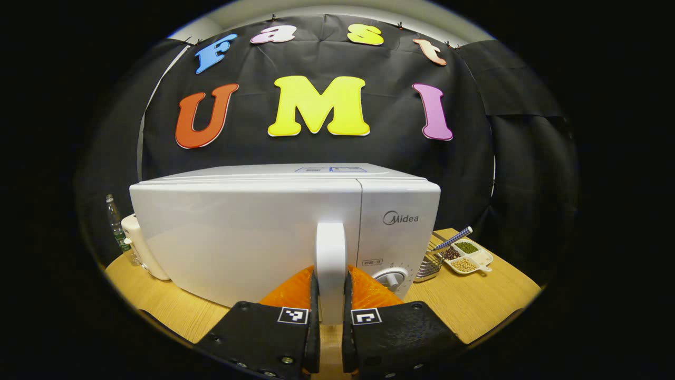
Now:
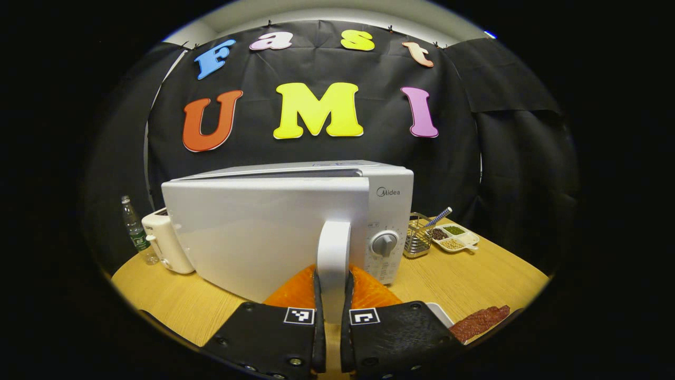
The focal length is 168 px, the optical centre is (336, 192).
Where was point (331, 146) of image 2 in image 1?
[332, 146]
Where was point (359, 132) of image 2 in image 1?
[365, 131]
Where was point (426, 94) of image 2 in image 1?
[439, 92]
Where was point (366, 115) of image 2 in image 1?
[373, 113]
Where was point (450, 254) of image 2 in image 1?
[460, 276]
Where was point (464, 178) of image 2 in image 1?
[477, 186]
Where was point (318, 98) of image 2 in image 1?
[320, 92]
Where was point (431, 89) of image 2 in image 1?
[445, 88]
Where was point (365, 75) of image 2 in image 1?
[373, 70]
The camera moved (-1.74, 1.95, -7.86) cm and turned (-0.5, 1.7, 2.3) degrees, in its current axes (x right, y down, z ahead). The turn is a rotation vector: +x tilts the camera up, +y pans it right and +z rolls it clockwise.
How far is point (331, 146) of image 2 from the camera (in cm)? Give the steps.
Match in image 1: (332, 146)
Lens distortion: too large to triangulate
Estimated depth ≈ 63.5 cm
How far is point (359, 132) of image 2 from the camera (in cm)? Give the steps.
Match in image 1: (365, 131)
Lens distortion: too large to triangulate
Estimated depth ≈ 64.4 cm
